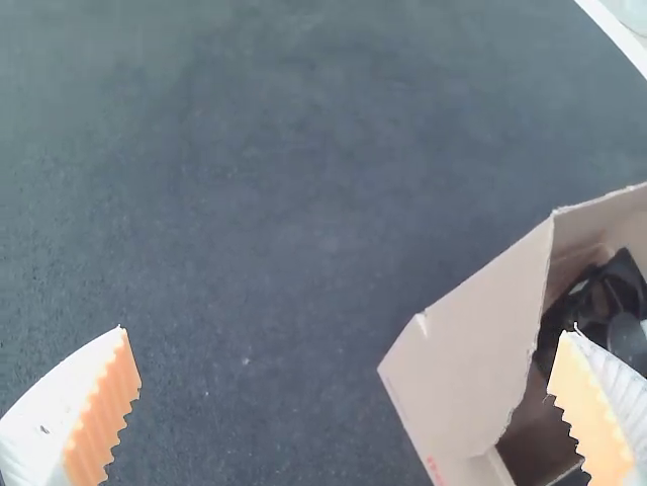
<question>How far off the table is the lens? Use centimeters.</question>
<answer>about 35.5cm</answer>
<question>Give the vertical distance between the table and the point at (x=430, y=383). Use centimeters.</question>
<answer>about 6.8cm</answer>
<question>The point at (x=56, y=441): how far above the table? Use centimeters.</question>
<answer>about 25.6cm</answer>
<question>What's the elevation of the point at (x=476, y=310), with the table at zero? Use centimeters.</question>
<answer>about 14.2cm</answer>
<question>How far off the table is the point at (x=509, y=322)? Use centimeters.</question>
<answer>about 16.5cm</answer>
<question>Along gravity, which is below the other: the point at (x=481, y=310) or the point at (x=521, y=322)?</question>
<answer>the point at (x=481, y=310)</answer>
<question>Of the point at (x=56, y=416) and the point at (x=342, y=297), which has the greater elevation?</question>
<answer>the point at (x=56, y=416)</answer>
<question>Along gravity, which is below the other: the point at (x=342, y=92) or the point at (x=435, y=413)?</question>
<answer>the point at (x=342, y=92)</answer>
